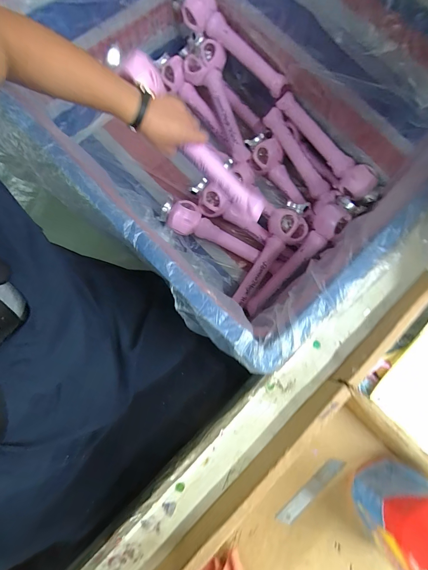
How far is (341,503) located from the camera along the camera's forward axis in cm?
34.4

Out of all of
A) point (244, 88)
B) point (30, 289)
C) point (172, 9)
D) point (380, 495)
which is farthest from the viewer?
point (244, 88)

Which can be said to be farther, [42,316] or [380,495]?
[380,495]

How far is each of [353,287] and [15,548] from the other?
0.56 meters

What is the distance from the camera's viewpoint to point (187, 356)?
1.605ft

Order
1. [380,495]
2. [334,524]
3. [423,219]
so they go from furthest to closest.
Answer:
[423,219] > [334,524] > [380,495]

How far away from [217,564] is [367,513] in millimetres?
172

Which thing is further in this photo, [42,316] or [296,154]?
[296,154]

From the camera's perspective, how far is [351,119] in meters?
0.66

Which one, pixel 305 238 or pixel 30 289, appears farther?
pixel 305 238

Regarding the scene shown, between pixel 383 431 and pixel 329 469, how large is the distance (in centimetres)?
8.0

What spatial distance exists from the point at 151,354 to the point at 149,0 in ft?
2.77

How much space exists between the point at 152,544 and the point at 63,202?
44.8cm

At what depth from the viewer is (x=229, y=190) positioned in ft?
1.78

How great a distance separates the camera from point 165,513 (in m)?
0.34

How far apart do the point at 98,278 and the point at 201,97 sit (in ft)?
2.07

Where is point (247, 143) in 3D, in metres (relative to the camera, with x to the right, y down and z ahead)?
(0.089, -0.380, 0.783)

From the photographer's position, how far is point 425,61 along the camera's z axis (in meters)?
0.50

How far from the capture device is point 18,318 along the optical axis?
244 millimetres

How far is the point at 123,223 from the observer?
0.38 m

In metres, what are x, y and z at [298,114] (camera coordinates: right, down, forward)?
(0.214, -0.431, 0.740)

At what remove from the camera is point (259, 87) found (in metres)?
0.78

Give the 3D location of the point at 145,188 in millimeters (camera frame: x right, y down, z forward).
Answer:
(-194, -272, 822)
